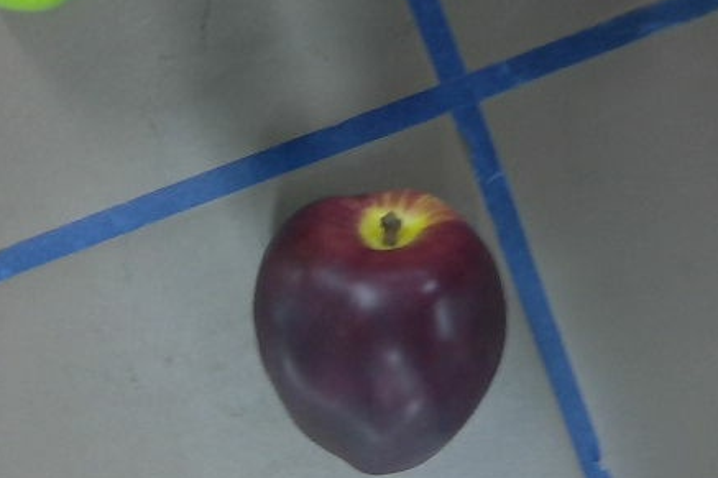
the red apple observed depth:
22 cm
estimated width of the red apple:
7 cm
